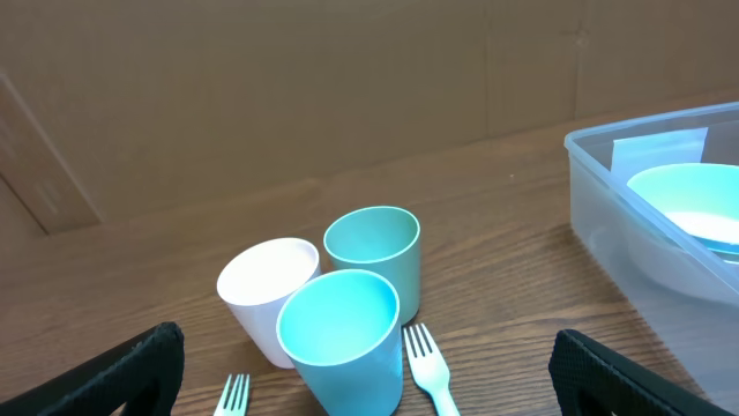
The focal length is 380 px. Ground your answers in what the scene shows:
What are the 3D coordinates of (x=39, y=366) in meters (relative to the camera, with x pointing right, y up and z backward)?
(-0.316, -0.150, -0.355)

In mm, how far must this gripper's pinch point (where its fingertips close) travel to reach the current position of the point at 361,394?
138

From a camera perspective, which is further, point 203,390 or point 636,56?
point 636,56

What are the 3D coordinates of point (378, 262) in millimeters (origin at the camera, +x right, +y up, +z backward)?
(5, -37, -263)

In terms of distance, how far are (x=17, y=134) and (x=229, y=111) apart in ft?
0.997

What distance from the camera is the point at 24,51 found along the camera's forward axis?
486 millimetres

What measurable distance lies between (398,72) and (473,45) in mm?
115

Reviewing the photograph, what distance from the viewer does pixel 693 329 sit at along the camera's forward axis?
0.218 m

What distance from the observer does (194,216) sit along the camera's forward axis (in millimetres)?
576

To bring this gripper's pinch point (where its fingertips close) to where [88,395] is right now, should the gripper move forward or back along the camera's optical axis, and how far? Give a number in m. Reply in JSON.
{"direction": "back", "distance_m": 0.031}

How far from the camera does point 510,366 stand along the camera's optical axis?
264 mm

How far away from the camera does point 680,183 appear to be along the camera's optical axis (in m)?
0.331

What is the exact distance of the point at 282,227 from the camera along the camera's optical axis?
1.624 feet

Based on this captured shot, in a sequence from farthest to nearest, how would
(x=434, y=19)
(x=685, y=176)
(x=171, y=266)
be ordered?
(x=434, y=19)
(x=171, y=266)
(x=685, y=176)

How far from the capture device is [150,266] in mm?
475

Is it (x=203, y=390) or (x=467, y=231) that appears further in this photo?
(x=467, y=231)

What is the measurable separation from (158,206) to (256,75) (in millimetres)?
275

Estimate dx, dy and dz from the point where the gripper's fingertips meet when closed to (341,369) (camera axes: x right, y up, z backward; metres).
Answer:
(-0.014, -0.049, -0.099)

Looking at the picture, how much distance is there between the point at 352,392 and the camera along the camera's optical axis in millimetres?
210

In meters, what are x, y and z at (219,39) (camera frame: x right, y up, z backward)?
(-0.203, 0.228, -0.502)

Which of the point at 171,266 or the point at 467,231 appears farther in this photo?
the point at 171,266

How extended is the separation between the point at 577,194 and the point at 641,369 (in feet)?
1.008

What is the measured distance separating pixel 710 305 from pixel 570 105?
1.585 feet

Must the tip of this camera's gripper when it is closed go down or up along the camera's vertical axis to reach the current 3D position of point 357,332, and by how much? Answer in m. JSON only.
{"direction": "down", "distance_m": 0.055}

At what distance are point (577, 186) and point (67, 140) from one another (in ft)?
2.203

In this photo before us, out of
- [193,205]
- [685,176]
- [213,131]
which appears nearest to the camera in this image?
[685,176]

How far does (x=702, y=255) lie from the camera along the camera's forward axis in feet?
0.626
